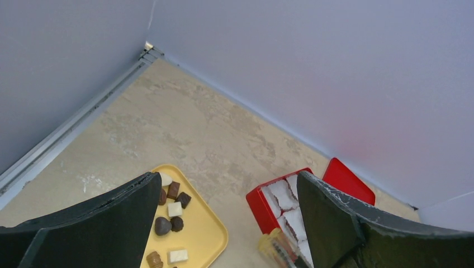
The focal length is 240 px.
Robot gripper question: is the chocolate at (183, 198) more than 20 inches from the fingertips in a straight line?

No.

If the yellow tray at (203, 237) marks the destination, how far should the chocolate at (183, 198) travel left/right, up/down and forward/back as the camera sees it? (Unit: inches) Count right and up and forward as positive.

+1.7, -3.0, -0.4

